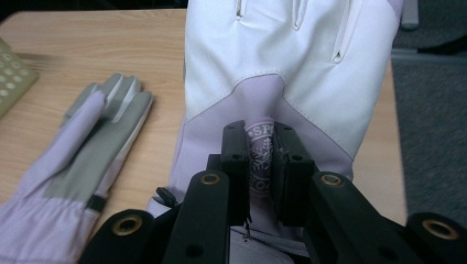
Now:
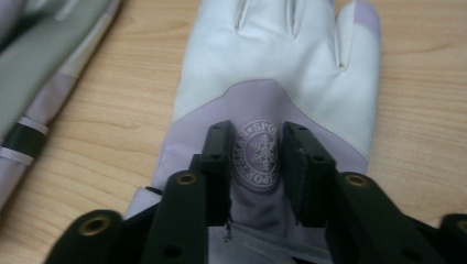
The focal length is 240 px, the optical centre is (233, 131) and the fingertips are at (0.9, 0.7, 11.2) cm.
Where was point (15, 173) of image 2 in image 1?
[91, 225]
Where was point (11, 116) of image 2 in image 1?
[91, 190]
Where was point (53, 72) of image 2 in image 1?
[113, 158]
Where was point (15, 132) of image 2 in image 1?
[92, 200]
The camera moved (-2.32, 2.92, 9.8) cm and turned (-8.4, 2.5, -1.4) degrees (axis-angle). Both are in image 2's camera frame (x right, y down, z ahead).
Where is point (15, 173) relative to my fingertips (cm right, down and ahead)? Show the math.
Match in image 1: (91, 225)
Lens distortion: small
With the camera's turn undone = (91, 225) rotated by (8.4, -2.5, 1.4) degrees = (81, 185)
Disparity in x = 81 - 15 = 66 px
Pixels from centre = 81 - 233 = -152 px
Depth = (focal length * move right - pixels from centre * move ahead) / disparity = (240 * (-2.32) - (-152) * 9.8) / 66 = (-556.8 - (-1489.6)) / 66 = 932.8 / 66 = 14.1 cm
Right of the camera = (x - centre x) * depth / focal length = (15 - 233) * 14.1 / 240 = -12.8 cm
Down from the camera = (y - centre y) * depth / focal length = (173 - 131) * 14.1 / 240 = 2.5 cm
From the fingertips = (right, down, depth) - fingertips = (-12.8, 2.5, 14.1) - (0.9, 0.7, 11.2) = (-13.7, 1.8, 2.9) cm
Between the fingers? no
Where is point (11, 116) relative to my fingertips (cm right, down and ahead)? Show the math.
Match in image 1: (91, 190)
Lens distortion: small
With the camera's turn undone = (91, 190) rotated by (8.4, -2.5, 1.4) degrees = (79, 151)
Disparity in x = 79 - 11 = 68 px
Pixels from centre = 79 - 233 = -154 px
Depth = (focal length * move right - pixels from centre * move ahead) / disparity = (240 * (-2.32) - (-154) * 9.8) / 68 = (-556.8 - (-1509.2)) / 68 = 952.4 / 68 = 14.0 cm
Right of the camera = (x - centre x) * depth / focal length = (11 - 233) * 14.0 / 240 = -12.9 cm
Down from the camera = (y - centre y) * depth / focal length = (116 - 131) * 14.0 / 240 = -0.9 cm
From the fingertips = (right, down, depth) - fingertips = (-12.9, -0.9, 14.0) - (0.9, 0.7, 11.2) = (-13.8, -1.6, 2.8) cm
Between the fingers? no
